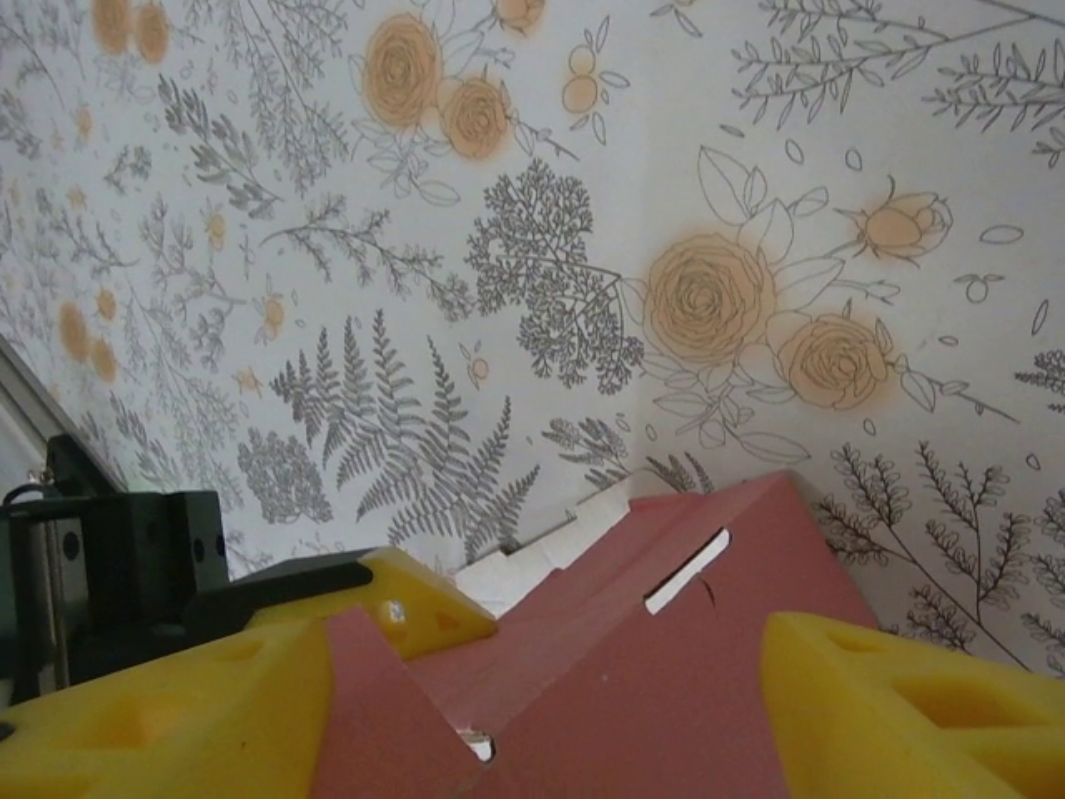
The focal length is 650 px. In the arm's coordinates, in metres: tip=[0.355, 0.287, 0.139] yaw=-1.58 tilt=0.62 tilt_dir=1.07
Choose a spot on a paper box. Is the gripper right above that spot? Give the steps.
Paper box: pixel (601, 694)
Spot straight below the gripper: (761, 457)
Gap right in the image ≈ -0.003 m
Gap up in the image ≈ -0.021 m
Image right, in the arm's axes = (cos(yaw), sin(yaw)) = (cos(-1.58), sin(-1.58)) = (-0.009, -1.000)
Image up, in the arm's axes = (-sin(yaw), cos(yaw)) = (1.000, -0.009)
Move = gap right × image right + gap up × image up = -0.003 × (-0.009, -1.000) + (-0.021) × (1.000, -0.009) = (-0.021, 0.003) m
New position = tip + move = (0.355, 0.287) + (-0.021, 0.003) = (0.334, 0.290) m
Distance to move = √((-0.021)² + 0.003²) = 0.021 m
Lined up (within 0.02 m)? 0.021 ≥ 0.02, so no
